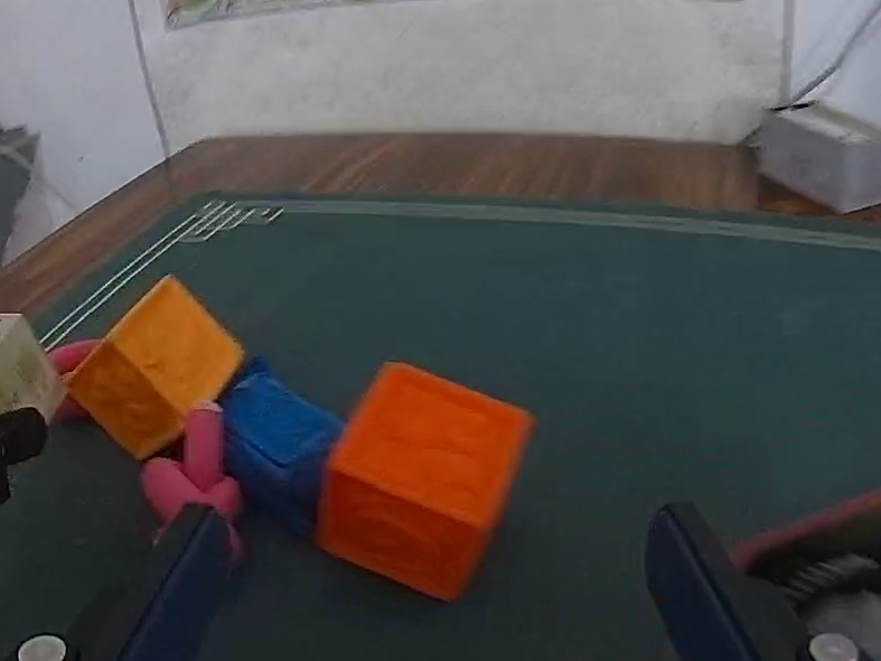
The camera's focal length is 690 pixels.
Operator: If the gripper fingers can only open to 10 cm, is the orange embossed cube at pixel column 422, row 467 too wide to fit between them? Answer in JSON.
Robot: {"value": false}
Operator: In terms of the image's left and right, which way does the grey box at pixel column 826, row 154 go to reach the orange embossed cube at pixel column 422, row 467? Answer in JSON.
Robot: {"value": "left"}
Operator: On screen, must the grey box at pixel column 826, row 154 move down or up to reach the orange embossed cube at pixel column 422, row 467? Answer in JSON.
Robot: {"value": "down"}
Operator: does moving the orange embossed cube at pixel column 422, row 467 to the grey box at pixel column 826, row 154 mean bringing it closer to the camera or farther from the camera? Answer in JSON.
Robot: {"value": "farther"}
